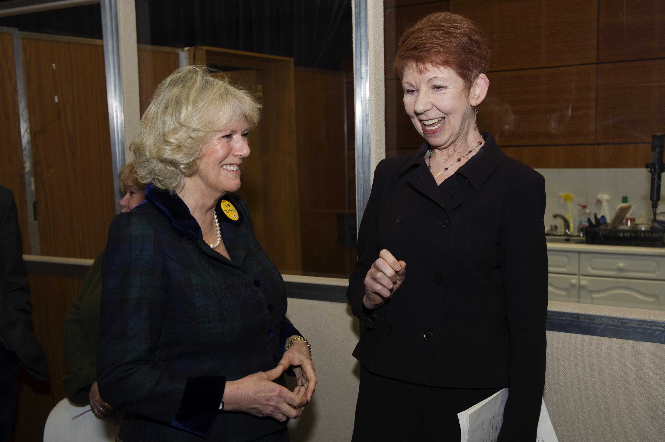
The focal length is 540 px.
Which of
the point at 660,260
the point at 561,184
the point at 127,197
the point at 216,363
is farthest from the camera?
the point at 561,184

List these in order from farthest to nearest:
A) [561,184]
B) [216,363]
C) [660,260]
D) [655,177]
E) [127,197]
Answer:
[561,184] > [660,260] > [655,177] > [127,197] > [216,363]

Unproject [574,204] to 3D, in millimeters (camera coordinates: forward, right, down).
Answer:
(3641, 1637, -115)

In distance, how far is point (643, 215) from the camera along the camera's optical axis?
2969 mm

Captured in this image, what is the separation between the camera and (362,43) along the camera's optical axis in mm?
2014

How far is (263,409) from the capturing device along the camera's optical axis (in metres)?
1.26

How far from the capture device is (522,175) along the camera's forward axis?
125 centimetres

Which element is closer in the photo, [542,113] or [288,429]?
[288,429]

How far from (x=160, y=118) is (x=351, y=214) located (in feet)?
3.94

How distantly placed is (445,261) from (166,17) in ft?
6.74

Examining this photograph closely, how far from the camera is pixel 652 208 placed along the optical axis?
2791 mm

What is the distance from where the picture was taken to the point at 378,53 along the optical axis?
204 centimetres

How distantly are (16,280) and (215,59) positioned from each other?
1346 millimetres

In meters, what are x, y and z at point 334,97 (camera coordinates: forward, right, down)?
(2.46, 0.01, -0.56)

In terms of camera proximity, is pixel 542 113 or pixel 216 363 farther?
pixel 542 113

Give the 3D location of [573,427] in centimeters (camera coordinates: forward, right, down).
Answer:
(175, 78, 67)

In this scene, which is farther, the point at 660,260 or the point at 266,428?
the point at 660,260

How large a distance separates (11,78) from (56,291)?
4.06 ft

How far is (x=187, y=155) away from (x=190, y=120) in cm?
9

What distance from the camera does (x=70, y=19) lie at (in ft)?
9.16

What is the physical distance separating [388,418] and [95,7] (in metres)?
2.39

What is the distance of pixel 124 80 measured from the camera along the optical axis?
2.49 meters

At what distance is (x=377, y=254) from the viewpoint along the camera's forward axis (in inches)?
57.9
